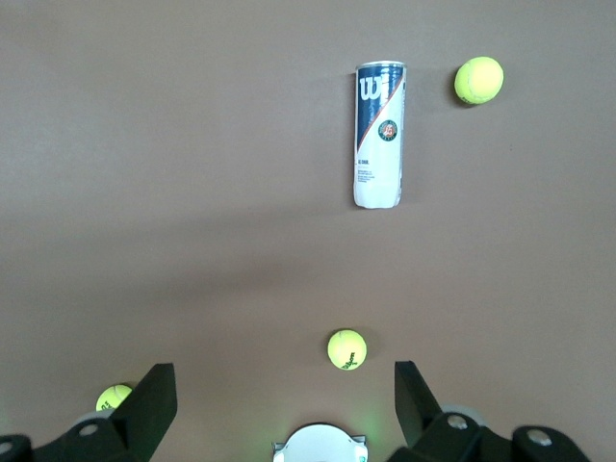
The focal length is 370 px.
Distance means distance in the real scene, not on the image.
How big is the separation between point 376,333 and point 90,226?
545mm

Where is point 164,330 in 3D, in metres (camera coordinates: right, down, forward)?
(-0.273, 0.183, 0.692)

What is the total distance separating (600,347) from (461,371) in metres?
0.255

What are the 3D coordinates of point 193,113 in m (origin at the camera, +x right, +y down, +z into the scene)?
(-0.189, -0.194, 0.602)

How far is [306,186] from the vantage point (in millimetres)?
627

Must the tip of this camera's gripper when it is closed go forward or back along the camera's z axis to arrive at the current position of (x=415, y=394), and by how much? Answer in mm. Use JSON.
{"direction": "back", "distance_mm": 41}

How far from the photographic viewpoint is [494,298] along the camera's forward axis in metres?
0.664

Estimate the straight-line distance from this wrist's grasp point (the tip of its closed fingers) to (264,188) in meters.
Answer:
0.488

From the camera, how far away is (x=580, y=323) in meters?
0.671

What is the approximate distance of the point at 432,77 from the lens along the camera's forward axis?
1.917 ft

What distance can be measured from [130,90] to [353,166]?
0.382m

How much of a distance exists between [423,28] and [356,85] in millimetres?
140

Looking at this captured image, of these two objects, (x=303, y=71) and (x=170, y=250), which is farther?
(x=170, y=250)

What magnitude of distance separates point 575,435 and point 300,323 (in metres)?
0.587

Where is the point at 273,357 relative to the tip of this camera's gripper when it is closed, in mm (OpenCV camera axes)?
(-58, 176, 537)

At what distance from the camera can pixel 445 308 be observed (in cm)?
67.1

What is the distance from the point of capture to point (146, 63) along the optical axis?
58.6 cm

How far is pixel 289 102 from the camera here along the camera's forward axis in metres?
0.597

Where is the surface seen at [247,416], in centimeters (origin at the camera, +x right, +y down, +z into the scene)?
(-12.4, 36.3, 73.1)

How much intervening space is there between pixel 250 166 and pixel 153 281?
0.276 metres

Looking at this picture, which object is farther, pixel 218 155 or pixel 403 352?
pixel 403 352

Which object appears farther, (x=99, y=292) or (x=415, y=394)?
(x=99, y=292)

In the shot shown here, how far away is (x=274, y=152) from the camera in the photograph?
0.615m

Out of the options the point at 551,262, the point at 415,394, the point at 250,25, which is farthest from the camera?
the point at 551,262

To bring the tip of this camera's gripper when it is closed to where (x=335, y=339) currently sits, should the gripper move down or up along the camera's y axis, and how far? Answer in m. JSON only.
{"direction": "down", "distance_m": 0.127}

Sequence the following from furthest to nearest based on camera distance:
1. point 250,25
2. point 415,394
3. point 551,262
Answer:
1. point 551,262
2. point 250,25
3. point 415,394

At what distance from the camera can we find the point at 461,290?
2.172 ft
